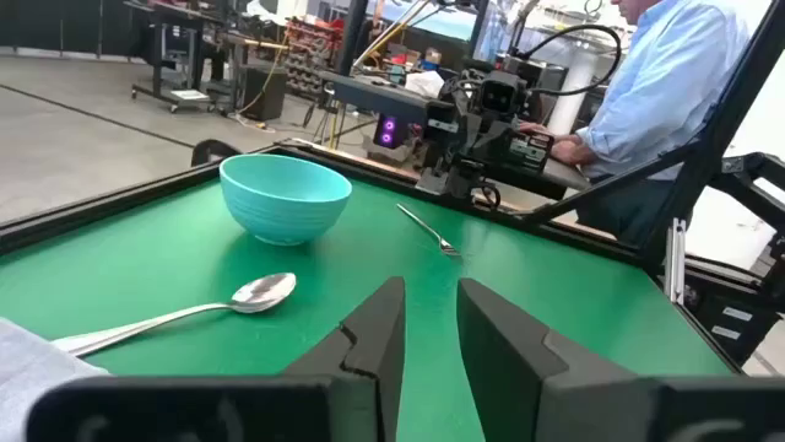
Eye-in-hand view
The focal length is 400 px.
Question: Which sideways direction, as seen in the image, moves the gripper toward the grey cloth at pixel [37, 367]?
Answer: Left.

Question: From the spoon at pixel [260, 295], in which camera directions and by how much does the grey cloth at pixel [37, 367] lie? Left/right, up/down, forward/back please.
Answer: Left: 10.2 cm, then down: 2.5 cm, then back: 12.4 cm.

